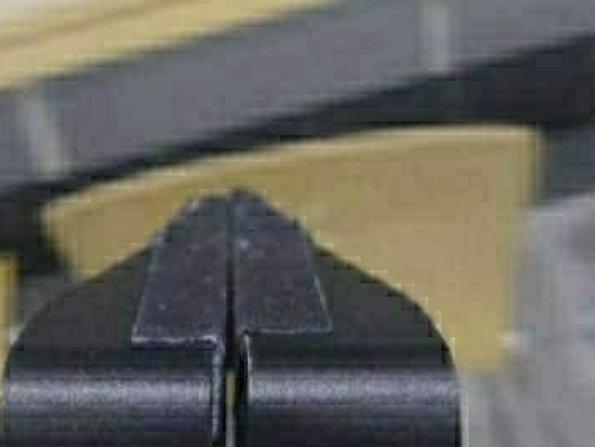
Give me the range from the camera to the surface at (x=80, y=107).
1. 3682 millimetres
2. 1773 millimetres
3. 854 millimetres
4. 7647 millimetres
2
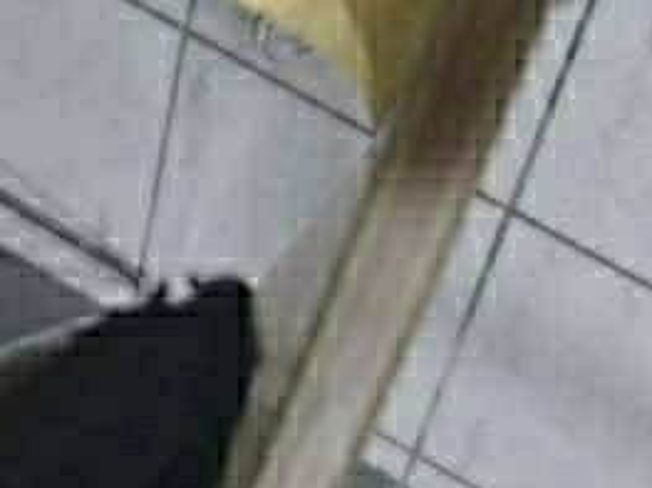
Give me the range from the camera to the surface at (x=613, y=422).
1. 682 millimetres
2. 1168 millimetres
2
